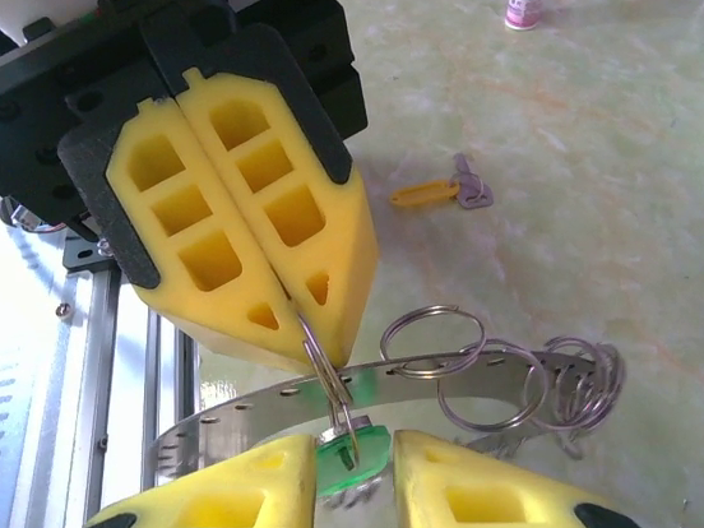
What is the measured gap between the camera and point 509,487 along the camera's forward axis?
7.1 cm

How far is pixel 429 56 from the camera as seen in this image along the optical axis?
438 millimetres

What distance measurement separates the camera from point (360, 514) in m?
0.241

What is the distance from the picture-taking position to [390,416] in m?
0.266

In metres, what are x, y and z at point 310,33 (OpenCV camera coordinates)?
(-0.012, -0.065, 0.140)

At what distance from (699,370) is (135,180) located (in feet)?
0.947

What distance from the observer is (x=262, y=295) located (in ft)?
0.319

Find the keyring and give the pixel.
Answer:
(444,374)

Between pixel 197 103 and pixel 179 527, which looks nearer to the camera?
pixel 179 527

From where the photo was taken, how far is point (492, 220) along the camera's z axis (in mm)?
331

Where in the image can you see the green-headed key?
[355,453]

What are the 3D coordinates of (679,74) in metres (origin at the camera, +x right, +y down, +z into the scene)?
(0.258, -0.150, 0.391)

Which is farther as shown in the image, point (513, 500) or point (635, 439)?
point (635, 439)

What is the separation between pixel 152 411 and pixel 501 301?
214mm

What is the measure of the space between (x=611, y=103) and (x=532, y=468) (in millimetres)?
285

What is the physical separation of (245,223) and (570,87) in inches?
14.95

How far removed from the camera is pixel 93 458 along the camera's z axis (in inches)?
10.70

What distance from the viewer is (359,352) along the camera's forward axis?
289 millimetres

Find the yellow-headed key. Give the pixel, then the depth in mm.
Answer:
(426, 191), 347 mm

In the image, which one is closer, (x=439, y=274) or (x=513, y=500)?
(x=513, y=500)
